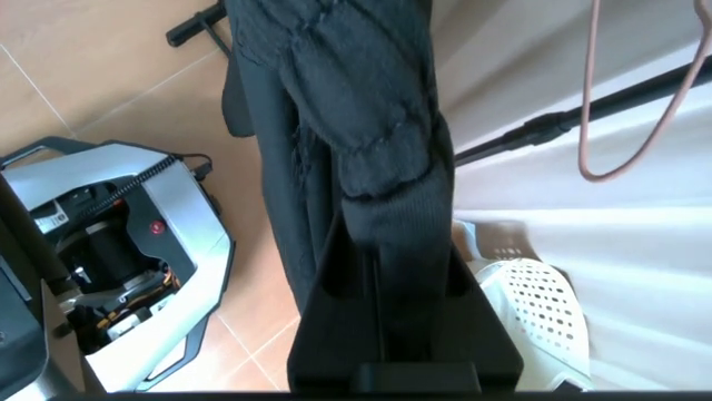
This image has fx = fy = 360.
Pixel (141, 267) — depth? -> 33.0 in
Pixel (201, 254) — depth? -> 33.3 in
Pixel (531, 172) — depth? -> 32.3 in
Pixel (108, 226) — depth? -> 31.8 in
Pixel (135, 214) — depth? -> 32.2 in
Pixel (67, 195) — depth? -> 31.0 in
